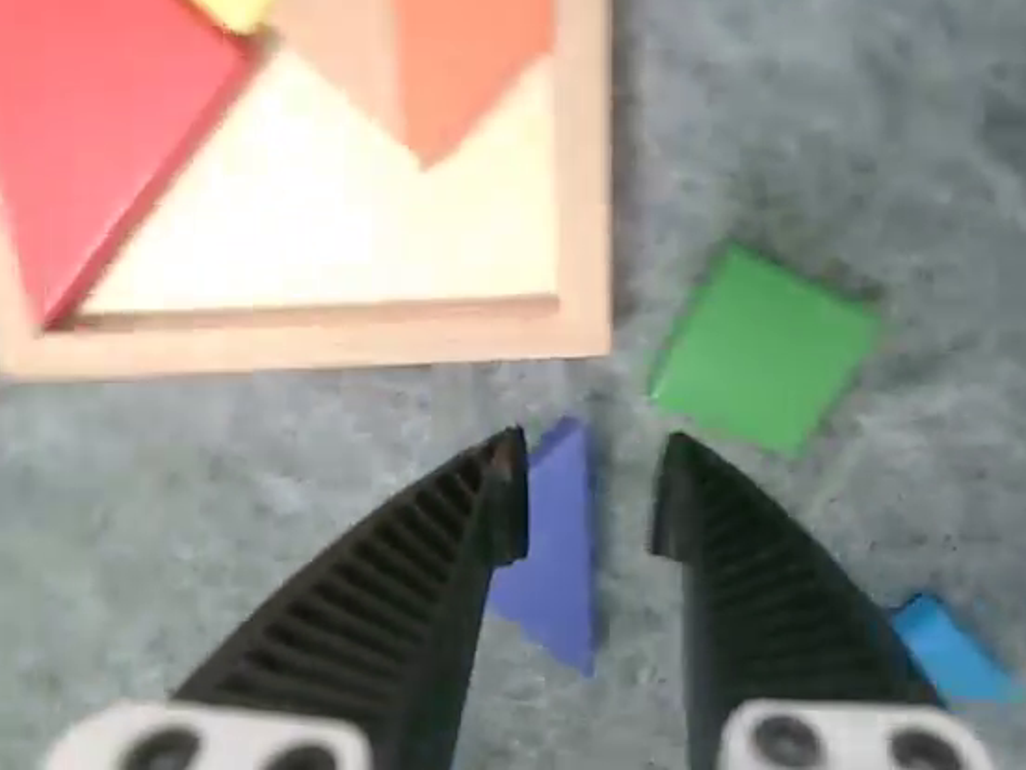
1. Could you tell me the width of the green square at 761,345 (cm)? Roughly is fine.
4 cm
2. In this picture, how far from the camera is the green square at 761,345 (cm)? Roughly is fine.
17 cm
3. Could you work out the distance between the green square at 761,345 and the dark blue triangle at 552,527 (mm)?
59 mm
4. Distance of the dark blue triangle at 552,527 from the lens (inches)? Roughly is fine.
7 in
